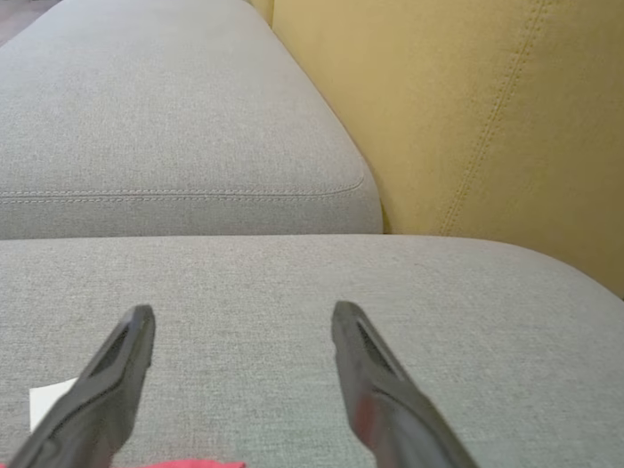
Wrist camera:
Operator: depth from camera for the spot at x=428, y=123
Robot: ~47.8 cm
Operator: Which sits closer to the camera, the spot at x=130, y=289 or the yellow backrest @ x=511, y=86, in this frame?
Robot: The spot at x=130, y=289
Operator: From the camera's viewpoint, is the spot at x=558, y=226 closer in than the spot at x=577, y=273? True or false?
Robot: False
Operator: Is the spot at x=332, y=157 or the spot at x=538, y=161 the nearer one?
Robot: The spot at x=538, y=161
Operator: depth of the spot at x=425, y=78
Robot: ~48.4 cm
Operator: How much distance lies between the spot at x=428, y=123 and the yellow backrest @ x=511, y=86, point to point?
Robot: ~8.6 cm
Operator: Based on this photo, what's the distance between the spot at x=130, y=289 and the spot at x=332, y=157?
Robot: ~31.8 cm
